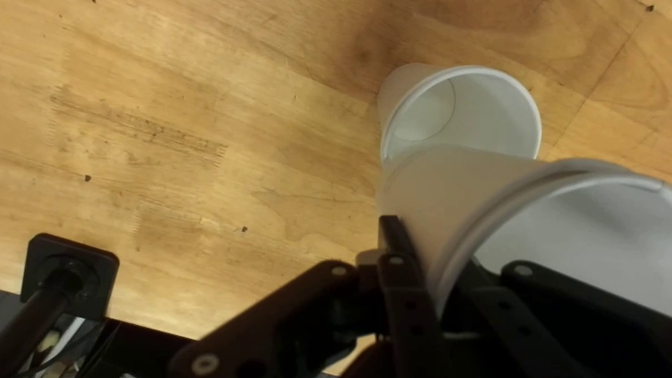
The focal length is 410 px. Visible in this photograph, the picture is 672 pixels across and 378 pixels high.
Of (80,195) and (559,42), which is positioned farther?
(80,195)

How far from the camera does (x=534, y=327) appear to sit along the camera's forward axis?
9.0 centimetres

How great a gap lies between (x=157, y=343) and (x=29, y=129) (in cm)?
85.2

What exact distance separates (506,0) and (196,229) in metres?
0.320

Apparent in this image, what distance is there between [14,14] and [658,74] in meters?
0.501

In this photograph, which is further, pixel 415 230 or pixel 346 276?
pixel 415 230

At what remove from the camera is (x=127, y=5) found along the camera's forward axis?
0.953ft

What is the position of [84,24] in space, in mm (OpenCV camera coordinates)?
(-183, -120, 293)

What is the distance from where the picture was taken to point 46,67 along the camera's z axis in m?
0.304

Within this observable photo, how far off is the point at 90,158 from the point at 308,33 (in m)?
0.208

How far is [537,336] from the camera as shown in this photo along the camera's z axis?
0.087 meters

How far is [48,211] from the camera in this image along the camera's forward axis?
35.6 cm

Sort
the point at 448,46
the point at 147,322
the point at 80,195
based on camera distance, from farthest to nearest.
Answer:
1. the point at 147,322
2. the point at 80,195
3. the point at 448,46

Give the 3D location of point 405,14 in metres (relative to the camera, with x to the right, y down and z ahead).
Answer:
(0.052, -0.131, 0.306)

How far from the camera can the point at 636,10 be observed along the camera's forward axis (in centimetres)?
31.8

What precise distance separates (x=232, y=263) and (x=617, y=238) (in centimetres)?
31.9

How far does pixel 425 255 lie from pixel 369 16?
0.760ft

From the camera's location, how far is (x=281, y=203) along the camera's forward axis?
36.9cm

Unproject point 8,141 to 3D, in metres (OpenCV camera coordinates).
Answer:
(-0.265, -0.039, 0.327)

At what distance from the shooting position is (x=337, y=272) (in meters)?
0.118

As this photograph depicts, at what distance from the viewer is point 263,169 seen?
0.353m

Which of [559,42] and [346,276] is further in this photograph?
[559,42]

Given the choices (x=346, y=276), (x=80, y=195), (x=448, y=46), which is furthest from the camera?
(x=80, y=195)
